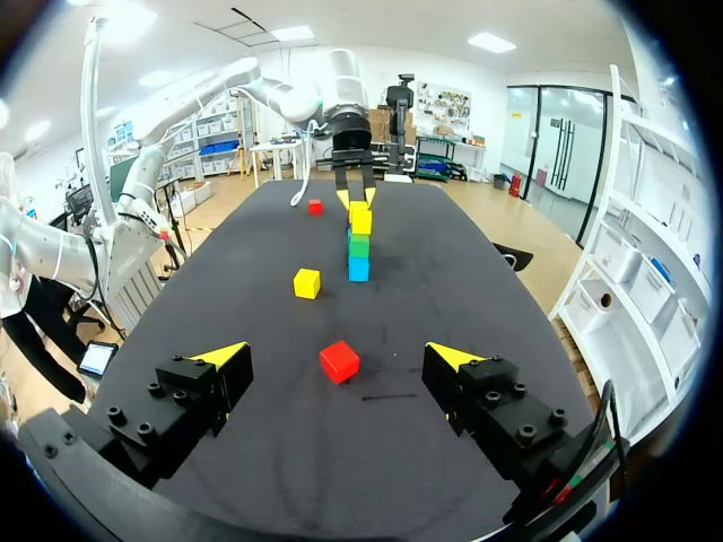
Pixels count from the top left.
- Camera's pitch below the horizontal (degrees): 37
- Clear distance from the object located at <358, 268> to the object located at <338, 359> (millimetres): 144
